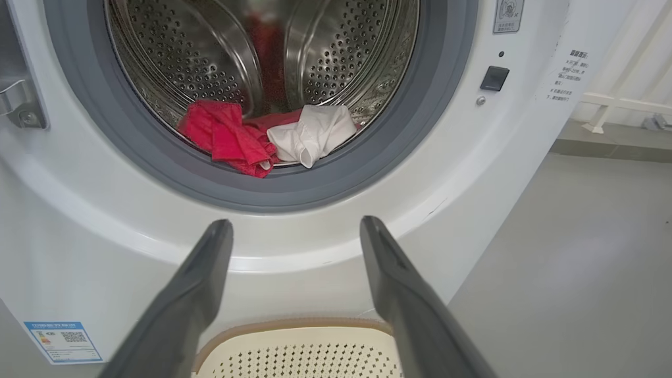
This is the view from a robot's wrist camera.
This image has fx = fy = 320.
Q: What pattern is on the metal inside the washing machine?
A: The metal is dotted with many small round holes.
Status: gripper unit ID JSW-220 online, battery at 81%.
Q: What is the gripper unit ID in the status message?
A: The gripper unit ID is JSW-220.
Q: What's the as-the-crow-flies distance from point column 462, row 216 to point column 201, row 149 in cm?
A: approx. 32.1 cm
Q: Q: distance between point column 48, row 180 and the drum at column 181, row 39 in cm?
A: approx. 32.2 cm
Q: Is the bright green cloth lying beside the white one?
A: No, the cloth lying beside the white one is red, not green.
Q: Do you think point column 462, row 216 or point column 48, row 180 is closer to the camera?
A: point column 48, row 180
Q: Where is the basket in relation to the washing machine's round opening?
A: The basket is below the round opening, at the bottom of the view.
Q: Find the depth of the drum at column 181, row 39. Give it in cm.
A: approx. 48.5 cm
